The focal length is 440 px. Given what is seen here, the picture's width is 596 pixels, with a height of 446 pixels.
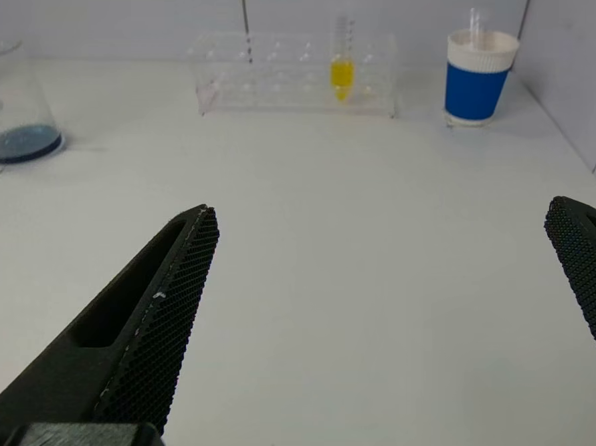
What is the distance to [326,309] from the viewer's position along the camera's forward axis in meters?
0.31

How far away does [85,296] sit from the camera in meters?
0.33

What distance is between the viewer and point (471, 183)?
412mm

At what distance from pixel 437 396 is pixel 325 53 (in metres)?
0.52

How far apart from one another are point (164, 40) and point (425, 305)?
569 millimetres

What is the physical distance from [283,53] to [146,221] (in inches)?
15.18

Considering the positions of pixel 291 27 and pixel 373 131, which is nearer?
pixel 373 131

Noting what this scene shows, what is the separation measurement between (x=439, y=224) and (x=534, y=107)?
0.29m

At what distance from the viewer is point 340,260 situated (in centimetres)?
34.3

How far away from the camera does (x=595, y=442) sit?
22.1 cm

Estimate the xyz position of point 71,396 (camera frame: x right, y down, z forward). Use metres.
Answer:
(-0.035, 0.027, 0.072)

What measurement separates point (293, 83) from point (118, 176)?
0.745 feet

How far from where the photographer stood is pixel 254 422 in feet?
0.81

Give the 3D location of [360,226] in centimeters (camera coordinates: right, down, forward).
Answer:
(5.4, 0.3, 37.3)

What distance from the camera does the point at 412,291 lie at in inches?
12.36

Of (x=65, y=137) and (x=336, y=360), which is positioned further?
(x=65, y=137)

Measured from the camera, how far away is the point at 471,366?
0.864ft

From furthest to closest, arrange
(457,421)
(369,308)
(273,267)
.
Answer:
(273,267) > (369,308) > (457,421)

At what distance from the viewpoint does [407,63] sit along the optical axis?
65.5cm

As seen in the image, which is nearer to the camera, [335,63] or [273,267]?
[273,267]

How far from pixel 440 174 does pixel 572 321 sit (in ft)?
0.63

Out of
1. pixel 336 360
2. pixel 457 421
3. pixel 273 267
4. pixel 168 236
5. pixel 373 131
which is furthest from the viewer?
pixel 373 131

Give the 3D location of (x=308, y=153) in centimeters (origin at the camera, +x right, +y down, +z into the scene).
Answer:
(1.3, -7.4, 46.7)
